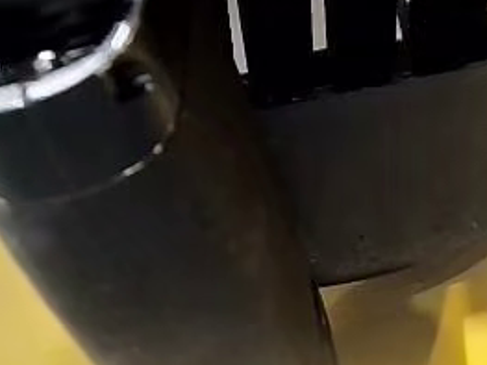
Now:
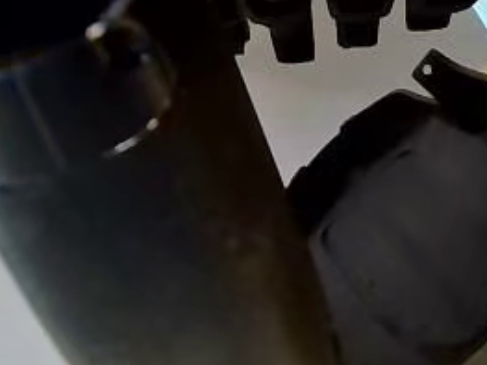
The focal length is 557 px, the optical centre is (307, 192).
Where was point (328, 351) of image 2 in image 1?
on the gripper
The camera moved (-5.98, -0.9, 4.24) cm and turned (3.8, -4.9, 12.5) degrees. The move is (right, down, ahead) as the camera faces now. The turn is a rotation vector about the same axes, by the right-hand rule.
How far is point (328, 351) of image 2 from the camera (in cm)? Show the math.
Same point in image 1: it moves with the camera, so can't triangulate
Depth by eye ≈ 7.8 cm
